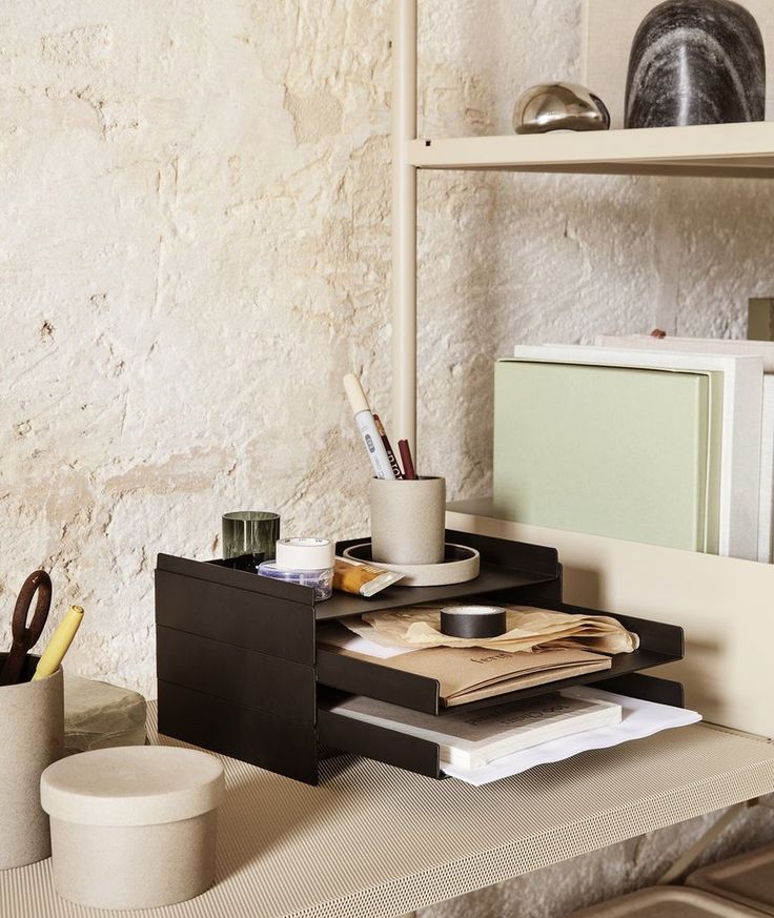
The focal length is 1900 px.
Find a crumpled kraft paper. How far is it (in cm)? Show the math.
Position in the image: (513, 640)
Endpoints: (341, 621), (637, 636)
Size in pixels = sqrt((637 - 341)^2 + (636 - 621)^2) = 296 px
Physical size ≈ 25.2 cm
Distance from the camera = focal length * physical size / size in pixels = 1900 * 25.2 / 296 = 161.8 cm
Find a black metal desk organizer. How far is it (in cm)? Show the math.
Position in the image: (290, 679)
Endpoints: (160, 671), (681, 637)
Size in pixels = sqrt((681 - 160)^2 + (671 - 637)^2) = 522 px
Physical size ≈ 43.8 cm
Distance from the camera = focal length * physical size / size in pixels = 1900 * 43.8 / 522 = 159.4 cm
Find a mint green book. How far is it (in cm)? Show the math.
Position in the image: (609, 451)
Endpoints: (495, 422), (718, 481)
Size in pixels = sqrt((718 - 495)^2 + (481 - 422)^2) = 231 px
Physical size ≈ 21.8 cm
Distance from the camera = focal length * physical size / size in pixels = 1900 * 21.8 / 231 = 179.3 cm
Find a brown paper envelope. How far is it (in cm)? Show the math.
Position in the image: (492, 670)
Endpoints: (383, 664), (610, 666)
Size in pixels = sqrt((610 - 383)^2 + (666 - 664)^2) = 227 px
Physical size ≈ 18.3 cm
Distance from the camera = focal length * physical size / size in pixels = 1900 * 18.3 / 227 = 153.2 cm
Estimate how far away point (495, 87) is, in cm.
216.1
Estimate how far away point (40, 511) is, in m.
1.827
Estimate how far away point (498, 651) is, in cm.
156.2
